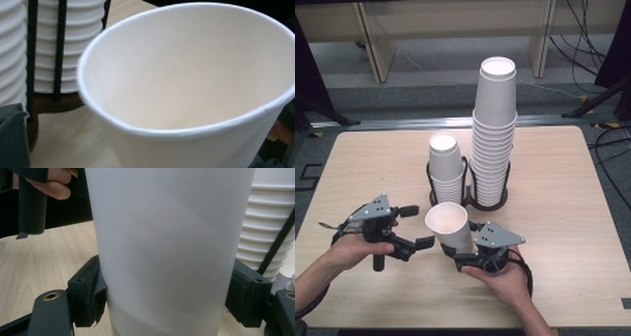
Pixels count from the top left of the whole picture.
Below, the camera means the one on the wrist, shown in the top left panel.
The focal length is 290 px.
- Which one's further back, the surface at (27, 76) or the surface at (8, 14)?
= surface at (27, 76)
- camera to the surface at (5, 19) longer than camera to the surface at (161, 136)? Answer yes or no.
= Yes
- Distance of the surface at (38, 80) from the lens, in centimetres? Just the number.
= 25.9
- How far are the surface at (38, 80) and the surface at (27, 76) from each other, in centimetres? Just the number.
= 4.1
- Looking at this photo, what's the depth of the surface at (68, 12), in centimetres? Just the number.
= 23.0
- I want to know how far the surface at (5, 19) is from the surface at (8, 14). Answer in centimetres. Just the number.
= 0.4
